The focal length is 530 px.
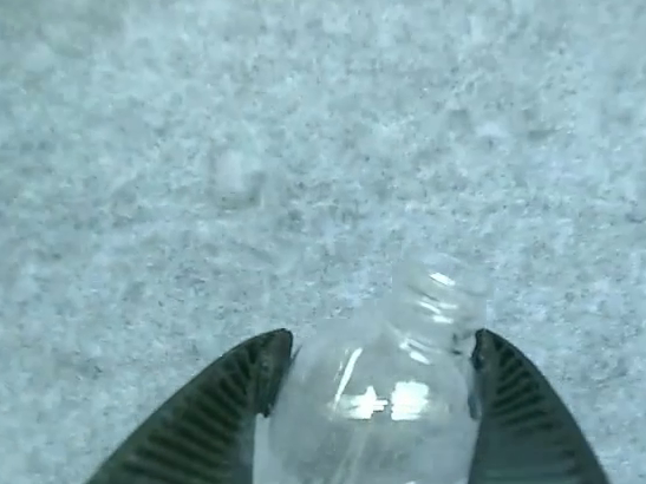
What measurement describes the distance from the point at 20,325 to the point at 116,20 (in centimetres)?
8.5

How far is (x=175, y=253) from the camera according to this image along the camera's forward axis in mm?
147

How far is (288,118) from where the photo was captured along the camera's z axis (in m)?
0.141

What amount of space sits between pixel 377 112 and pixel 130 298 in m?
0.084

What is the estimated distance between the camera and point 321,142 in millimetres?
142

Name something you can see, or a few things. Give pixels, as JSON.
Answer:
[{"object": "clear bottle", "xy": [395, 433]}]

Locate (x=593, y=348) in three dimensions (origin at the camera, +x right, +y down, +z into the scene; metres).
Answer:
(0.081, 0.032, 0.156)

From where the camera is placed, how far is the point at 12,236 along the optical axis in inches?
5.71

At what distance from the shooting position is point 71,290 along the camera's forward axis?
14.8 cm

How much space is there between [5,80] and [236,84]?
0.057 metres

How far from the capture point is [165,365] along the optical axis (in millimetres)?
153

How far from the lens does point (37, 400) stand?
154 mm

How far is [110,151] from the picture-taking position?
0.141 metres

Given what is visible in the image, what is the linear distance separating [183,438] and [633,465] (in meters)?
0.148

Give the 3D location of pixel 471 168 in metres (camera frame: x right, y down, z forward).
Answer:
(0.041, -0.020, 0.145)
